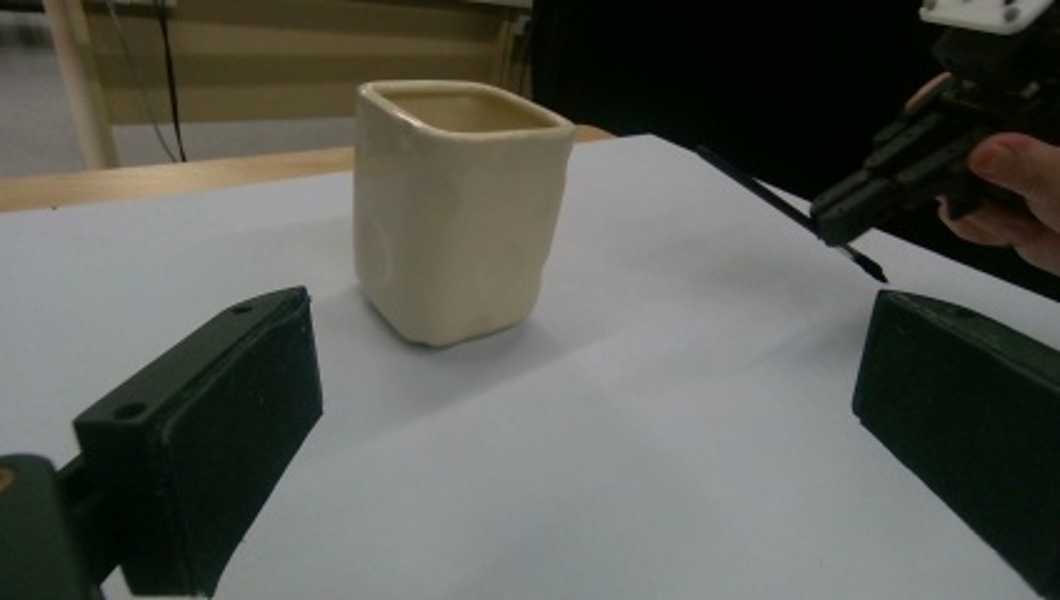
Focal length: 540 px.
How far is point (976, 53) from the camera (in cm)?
26.3
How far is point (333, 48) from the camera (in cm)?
149.9
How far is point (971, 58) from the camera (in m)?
0.266
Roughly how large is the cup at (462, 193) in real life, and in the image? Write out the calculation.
Physical span ~ 13.3 cm
Opposite edges: (459, 341), (465, 84)
Apparent span = sqrt((465 - 459)**2 + (341 - 84)**2) = 257 px
